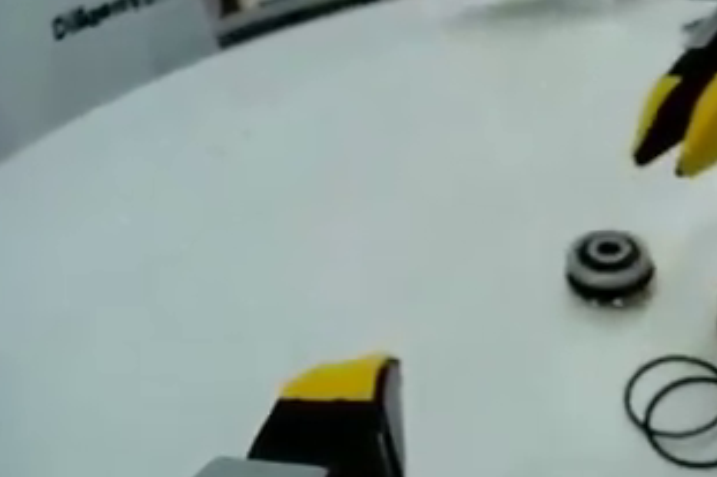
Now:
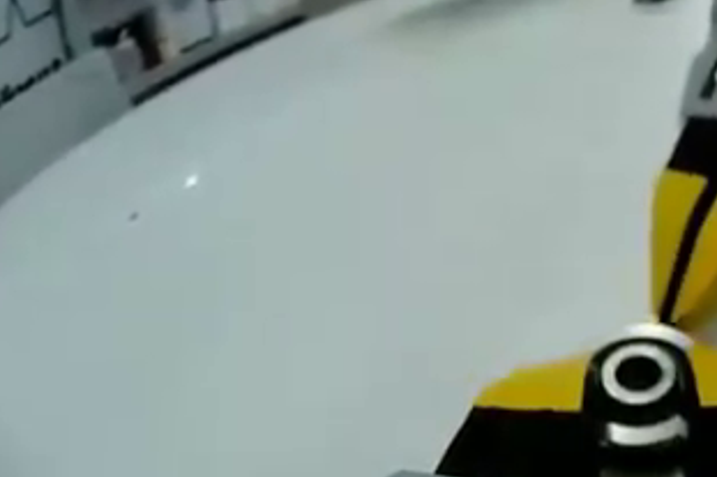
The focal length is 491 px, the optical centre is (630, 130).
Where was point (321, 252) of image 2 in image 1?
[419, 175]
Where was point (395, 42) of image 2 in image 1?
[476, 32]
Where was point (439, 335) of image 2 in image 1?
[497, 227]
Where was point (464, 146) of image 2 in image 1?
[528, 121]
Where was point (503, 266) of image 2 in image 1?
[545, 196]
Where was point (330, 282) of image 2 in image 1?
[425, 193]
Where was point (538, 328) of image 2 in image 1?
[560, 231]
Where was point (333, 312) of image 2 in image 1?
[426, 210]
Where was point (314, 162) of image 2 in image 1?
[411, 117]
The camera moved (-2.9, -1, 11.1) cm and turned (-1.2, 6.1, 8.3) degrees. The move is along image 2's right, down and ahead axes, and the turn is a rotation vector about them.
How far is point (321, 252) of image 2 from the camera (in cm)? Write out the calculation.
Same point in image 1: (419, 175)
Lens distortion: too large to triangulate
Depth ≈ 20.0 cm
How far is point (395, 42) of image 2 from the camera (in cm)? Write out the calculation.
Same point in image 1: (476, 32)
Lens distortion: too large to triangulate
Depth ≈ 58.5 cm
